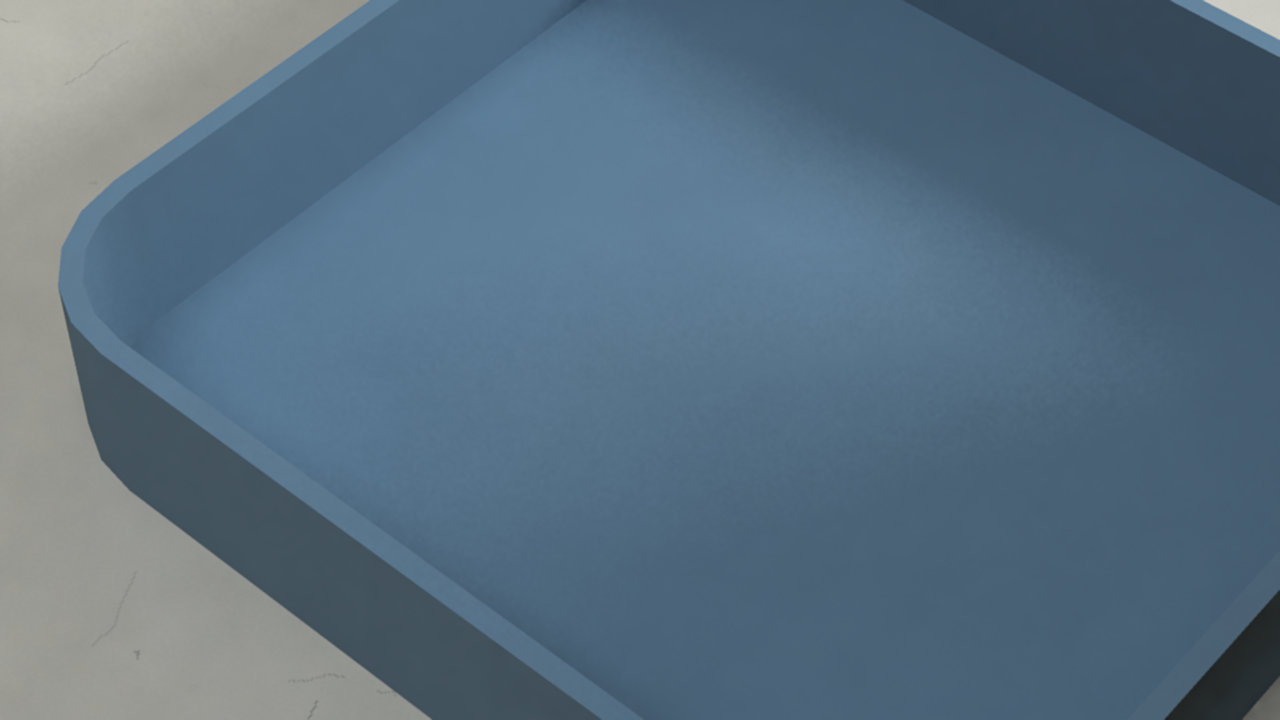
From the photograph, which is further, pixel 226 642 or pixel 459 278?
pixel 459 278

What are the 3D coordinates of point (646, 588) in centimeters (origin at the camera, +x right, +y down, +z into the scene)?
(0.2, 5.9, 71.0)

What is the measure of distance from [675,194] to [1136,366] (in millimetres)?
143

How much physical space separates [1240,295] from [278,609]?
0.285 m

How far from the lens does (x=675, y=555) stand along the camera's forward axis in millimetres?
717

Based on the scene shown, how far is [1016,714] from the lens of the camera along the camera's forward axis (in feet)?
2.245

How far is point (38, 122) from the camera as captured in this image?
82.8 centimetres

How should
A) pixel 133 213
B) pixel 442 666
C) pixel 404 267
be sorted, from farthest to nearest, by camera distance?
1. pixel 404 267
2. pixel 133 213
3. pixel 442 666

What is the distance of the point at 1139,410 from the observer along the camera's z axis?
751 millimetres

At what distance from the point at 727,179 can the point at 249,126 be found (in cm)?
14.3

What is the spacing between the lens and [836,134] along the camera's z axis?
0.823 meters

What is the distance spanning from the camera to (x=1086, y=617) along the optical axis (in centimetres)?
70.4

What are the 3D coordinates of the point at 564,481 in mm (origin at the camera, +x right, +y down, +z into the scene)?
(-20, 32, 733)

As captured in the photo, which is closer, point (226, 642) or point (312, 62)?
point (226, 642)

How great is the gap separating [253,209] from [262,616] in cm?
13.1

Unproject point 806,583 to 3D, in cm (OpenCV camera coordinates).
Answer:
(4.3, 5.8, 71.1)

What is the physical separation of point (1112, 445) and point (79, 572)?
0.276 m

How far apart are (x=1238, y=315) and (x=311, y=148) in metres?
0.267

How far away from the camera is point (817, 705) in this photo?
686 millimetres

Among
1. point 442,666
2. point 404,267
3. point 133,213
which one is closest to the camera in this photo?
point 442,666

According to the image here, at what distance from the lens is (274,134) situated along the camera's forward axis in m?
0.769

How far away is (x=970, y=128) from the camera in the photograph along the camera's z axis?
32.47 inches
